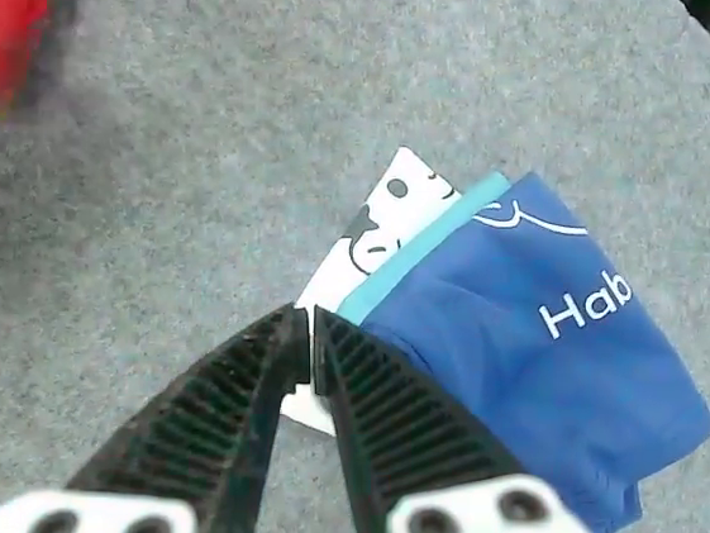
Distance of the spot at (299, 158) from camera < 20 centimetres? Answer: no
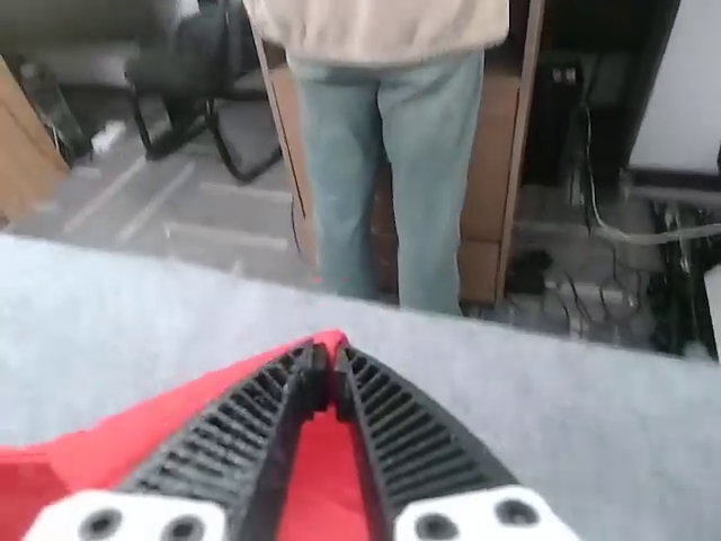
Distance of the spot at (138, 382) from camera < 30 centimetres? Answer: no
